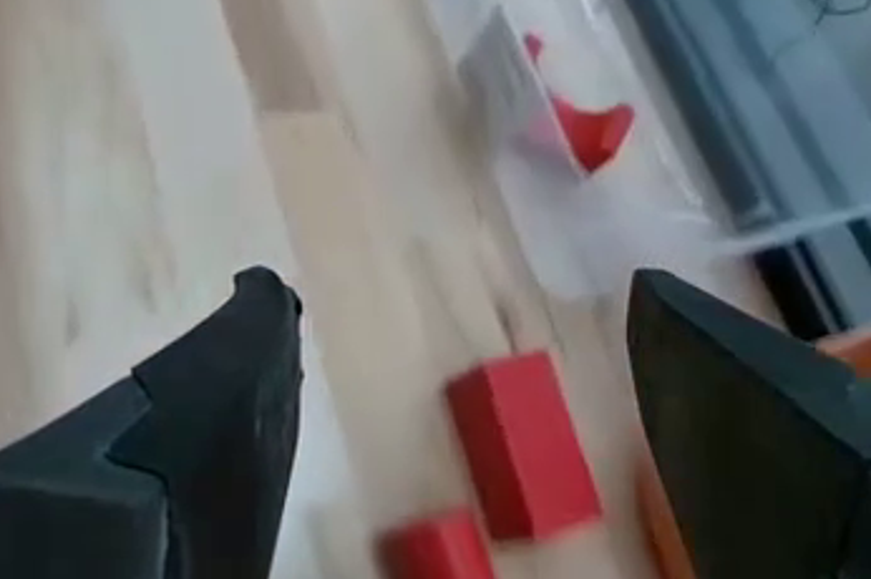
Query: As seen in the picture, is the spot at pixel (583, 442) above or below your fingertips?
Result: Below
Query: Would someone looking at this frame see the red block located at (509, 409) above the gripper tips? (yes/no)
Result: No
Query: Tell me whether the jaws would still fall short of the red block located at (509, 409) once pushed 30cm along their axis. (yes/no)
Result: No
